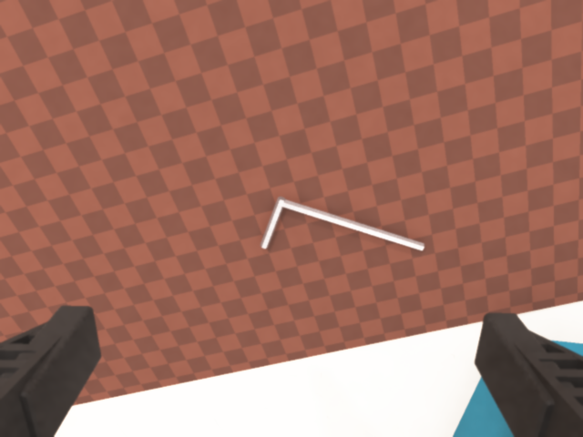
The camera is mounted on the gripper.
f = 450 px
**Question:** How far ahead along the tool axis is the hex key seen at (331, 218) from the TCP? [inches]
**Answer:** 3.9 inches

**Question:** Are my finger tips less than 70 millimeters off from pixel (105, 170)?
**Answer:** No

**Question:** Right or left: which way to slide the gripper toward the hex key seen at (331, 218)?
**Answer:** Right

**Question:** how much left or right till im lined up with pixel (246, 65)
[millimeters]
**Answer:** Left: 17 millimeters

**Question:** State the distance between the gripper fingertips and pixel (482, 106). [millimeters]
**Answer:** 131 millimeters

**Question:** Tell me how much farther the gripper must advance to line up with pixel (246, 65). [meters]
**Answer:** 0.096 meters

